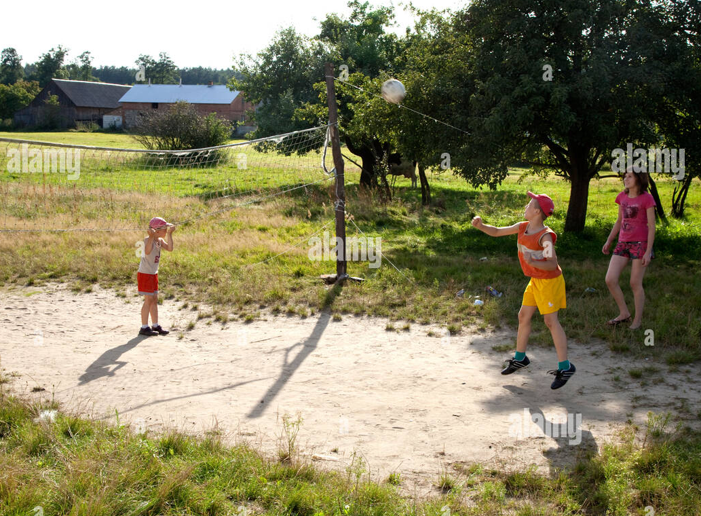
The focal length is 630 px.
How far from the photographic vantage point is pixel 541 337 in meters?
7.77

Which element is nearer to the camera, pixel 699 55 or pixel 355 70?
pixel 699 55

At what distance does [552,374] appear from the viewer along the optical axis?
6.60 meters

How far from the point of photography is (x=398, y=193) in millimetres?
24004

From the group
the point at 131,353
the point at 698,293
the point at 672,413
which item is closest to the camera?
the point at 672,413

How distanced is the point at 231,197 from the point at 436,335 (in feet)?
39.8

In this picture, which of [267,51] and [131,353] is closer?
[131,353]

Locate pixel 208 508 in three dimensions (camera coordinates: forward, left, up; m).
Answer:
(3.75, 0.87, -1.53)

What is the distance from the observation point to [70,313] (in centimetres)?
905

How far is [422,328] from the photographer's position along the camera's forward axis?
837 cm

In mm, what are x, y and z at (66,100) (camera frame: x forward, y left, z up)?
(72632, 32836, 18113)

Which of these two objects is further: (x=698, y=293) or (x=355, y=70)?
(x=355, y=70)

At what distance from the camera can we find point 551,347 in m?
7.55

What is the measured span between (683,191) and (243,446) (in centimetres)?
1871

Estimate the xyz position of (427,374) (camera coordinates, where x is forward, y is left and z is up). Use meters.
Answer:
(6.66, -0.82, -1.25)

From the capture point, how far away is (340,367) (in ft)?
22.6

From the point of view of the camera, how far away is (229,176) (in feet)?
87.1

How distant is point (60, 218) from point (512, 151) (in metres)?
10.6

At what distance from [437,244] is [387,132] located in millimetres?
5005

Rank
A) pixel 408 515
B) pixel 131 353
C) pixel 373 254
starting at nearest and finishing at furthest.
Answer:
pixel 408 515 → pixel 131 353 → pixel 373 254

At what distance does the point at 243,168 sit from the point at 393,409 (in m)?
20.9

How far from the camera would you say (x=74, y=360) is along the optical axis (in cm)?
702

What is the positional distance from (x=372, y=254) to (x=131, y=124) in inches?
2667
